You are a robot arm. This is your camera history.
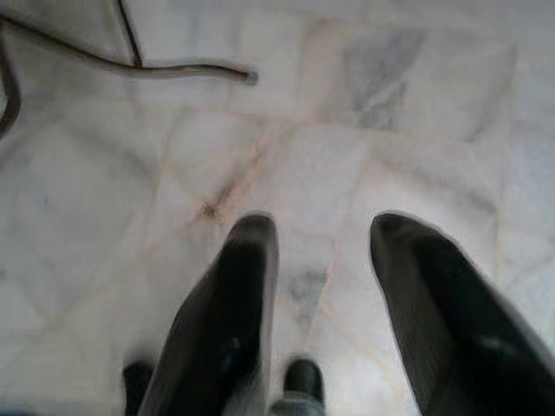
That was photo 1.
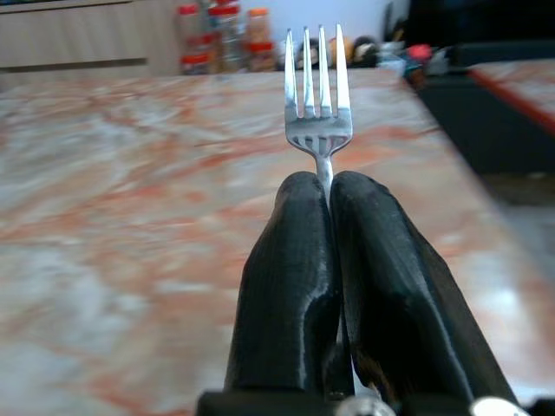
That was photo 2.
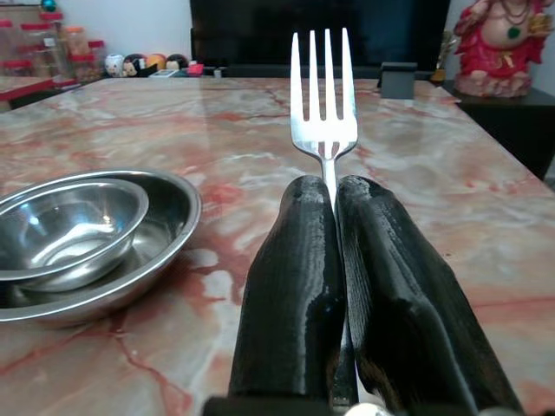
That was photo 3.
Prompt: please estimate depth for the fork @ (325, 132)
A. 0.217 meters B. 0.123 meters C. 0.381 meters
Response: B

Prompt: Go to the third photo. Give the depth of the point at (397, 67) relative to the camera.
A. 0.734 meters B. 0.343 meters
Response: A

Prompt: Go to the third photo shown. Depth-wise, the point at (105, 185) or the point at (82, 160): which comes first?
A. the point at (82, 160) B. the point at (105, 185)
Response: B

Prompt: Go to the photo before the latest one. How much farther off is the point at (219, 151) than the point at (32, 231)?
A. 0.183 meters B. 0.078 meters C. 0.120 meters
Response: C

